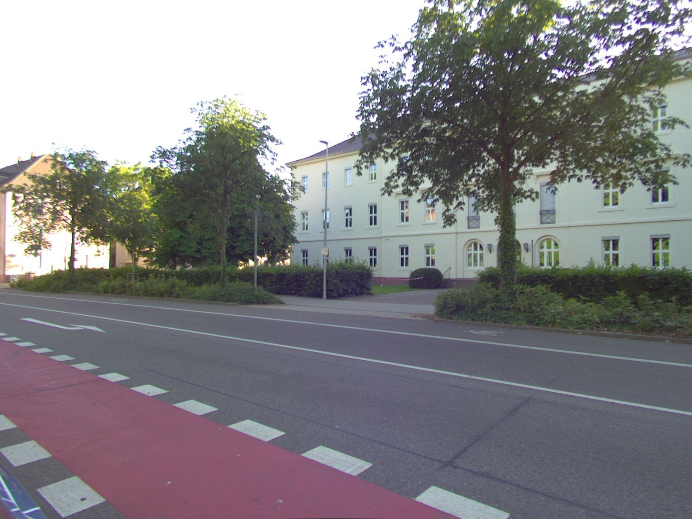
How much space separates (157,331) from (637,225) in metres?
29.2

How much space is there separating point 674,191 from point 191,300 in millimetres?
28834

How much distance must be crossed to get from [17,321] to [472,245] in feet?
99.9

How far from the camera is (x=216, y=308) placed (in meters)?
18.5

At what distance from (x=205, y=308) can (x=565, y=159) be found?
14.5 meters

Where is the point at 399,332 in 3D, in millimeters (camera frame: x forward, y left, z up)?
(10714, -1326, -1752)

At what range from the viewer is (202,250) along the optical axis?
34.0 m

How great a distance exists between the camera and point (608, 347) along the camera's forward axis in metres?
8.77

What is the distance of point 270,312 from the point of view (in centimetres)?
1637

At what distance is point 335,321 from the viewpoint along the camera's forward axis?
13.3 meters

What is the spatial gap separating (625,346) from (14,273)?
62716mm

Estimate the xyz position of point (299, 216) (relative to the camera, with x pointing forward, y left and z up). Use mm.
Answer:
(47666, 5133, 4659)

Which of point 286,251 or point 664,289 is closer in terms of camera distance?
point 664,289

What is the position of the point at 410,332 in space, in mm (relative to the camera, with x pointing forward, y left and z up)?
(10696, -1587, -1759)

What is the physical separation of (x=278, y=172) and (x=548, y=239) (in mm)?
20690

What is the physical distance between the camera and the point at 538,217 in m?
31.7

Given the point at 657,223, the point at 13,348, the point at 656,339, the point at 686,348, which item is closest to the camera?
the point at 13,348

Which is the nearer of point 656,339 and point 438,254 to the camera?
point 656,339

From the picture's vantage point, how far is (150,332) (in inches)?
393

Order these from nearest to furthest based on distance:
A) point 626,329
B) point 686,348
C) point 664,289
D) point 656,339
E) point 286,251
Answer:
1. point 686,348
2. point 656,339
3. point 626,329
4. point 664,289
5. point 286,251

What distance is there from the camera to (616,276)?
1589 centimetres

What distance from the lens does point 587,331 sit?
426 inches

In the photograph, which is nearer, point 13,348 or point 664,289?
point 13,348
